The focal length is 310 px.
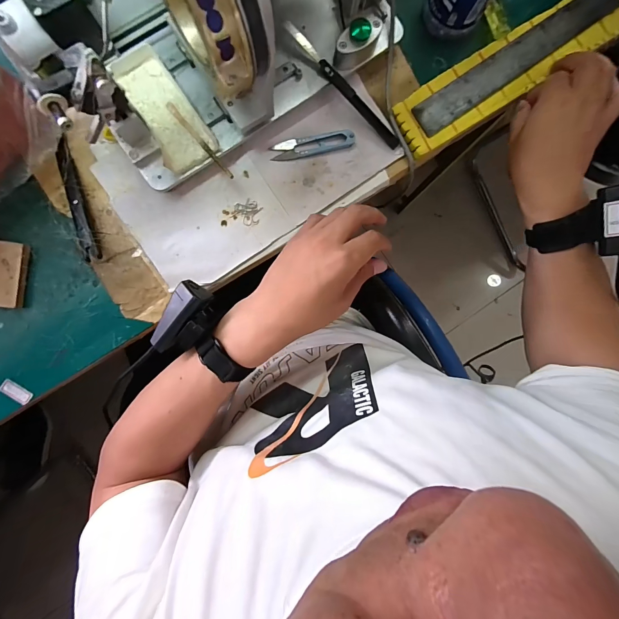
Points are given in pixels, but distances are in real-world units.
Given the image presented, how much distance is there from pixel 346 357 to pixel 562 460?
21.9 cm

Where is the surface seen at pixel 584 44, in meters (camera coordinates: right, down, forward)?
(0.345, -0.332, 0.388)

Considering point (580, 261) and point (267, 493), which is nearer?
point (267, 493)

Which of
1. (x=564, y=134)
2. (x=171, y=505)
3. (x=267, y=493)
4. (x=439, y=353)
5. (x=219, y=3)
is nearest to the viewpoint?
(x=219, y=3)

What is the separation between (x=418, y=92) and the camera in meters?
0.375

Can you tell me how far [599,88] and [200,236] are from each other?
0.470 meters

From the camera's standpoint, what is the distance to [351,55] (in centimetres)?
35.0

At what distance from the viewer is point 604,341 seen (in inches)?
13.78

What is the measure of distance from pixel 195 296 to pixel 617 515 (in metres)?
0.335

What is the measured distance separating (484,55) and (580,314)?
33.3 centimetres

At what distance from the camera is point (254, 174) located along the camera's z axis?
0.372m

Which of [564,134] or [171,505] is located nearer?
[171,505]

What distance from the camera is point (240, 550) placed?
0.711 feet

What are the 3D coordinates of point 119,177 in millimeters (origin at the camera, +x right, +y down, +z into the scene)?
(-221, -153, 360)

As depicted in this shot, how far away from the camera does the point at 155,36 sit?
336 millimetres

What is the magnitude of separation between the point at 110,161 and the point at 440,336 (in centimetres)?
51.5

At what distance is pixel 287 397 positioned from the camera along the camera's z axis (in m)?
0.375

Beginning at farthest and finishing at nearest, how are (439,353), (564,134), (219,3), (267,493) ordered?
(439,353)
(564,134)
(267,493)
(219,3)

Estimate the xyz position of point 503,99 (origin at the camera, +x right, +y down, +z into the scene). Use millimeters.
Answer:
(240, -260, 383)

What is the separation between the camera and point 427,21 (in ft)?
1.258

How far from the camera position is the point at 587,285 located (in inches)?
13.70

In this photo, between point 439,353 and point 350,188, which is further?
point 439,353

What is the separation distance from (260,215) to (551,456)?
0.353 metres
